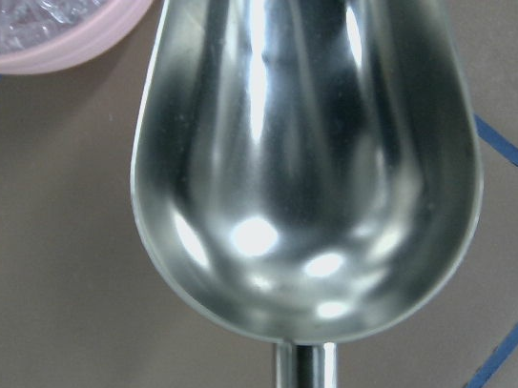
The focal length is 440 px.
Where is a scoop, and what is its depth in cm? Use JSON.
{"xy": [306, 183], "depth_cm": 12.7}
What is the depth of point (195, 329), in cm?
30.9
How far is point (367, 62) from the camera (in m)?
0.133
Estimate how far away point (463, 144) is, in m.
0.139
